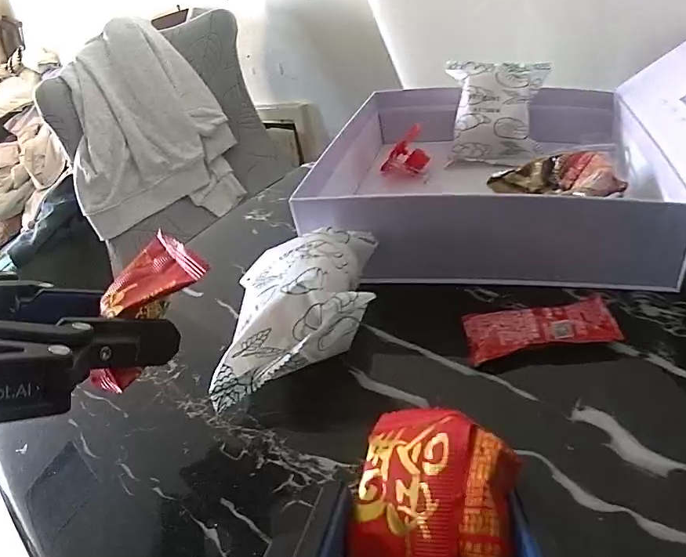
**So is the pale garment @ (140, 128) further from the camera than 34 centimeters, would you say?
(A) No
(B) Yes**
(B) Yes

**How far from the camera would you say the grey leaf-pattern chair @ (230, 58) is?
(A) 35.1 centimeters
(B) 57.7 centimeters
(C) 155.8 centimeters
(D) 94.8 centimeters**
(D) 94.8 centimeters

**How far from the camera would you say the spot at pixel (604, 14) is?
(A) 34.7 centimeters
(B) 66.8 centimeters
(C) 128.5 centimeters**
(A) 34.7 centimeters

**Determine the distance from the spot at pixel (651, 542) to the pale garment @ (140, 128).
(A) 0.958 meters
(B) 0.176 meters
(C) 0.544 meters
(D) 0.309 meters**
(A) 0.958 meters

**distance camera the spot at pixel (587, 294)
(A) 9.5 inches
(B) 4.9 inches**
(A) 9.5 inches

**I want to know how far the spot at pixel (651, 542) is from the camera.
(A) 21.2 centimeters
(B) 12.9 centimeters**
(B) 12.9 centimeters

